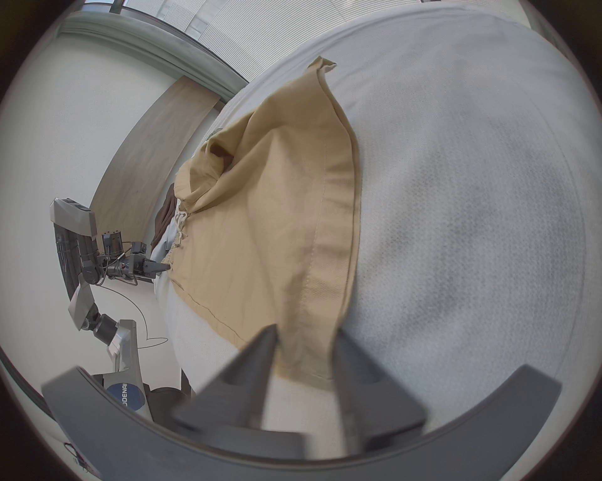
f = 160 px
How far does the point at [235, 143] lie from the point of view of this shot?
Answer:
15.1 centimeters.
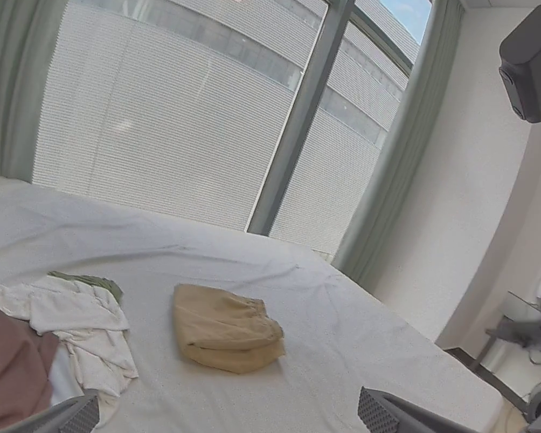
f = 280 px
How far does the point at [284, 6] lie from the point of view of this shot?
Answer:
151.0 centimeters.
